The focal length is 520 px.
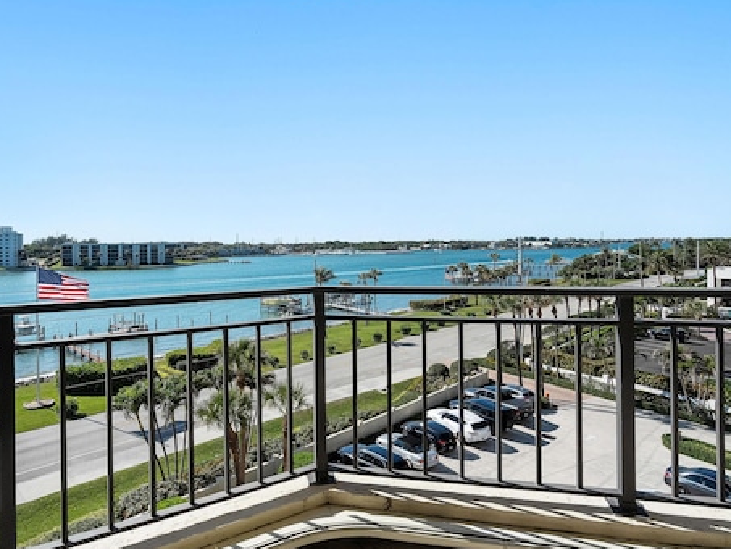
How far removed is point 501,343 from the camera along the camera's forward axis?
7.21ft

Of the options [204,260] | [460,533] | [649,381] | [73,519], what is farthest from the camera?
[204,260]

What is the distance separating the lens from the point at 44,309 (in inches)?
60.7

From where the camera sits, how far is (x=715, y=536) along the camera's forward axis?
1.95 m

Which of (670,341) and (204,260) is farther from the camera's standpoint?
(204,260)

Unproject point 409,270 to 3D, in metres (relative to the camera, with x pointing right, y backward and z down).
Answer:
(4.60, -57.01, -0.51)

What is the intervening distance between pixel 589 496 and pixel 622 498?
0.41 feet

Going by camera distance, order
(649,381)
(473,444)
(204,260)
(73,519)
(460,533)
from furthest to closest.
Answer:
1. (204,260)
2. (649,381)
3. (473,444)
4. (73,519)
5. (460,533)

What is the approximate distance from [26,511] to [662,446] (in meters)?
21.8

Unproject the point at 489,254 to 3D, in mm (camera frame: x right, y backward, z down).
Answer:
(8693, -37560, -1488)

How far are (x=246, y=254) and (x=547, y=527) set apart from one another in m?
32.7

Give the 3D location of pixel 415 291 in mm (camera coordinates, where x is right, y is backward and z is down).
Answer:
(198, -2141, 67)

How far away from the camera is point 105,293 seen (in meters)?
39.3

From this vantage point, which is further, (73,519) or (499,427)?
(73,519)

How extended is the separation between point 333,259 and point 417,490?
167 feet

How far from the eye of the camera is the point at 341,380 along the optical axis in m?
30.4

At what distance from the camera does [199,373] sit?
68.1ft

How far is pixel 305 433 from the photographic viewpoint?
74.5ft

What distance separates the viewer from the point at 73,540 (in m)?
1.73

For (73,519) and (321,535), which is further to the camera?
(73,519)

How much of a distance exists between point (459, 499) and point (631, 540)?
600 mm

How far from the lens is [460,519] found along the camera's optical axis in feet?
6.93

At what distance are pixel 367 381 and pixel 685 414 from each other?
52.0ft
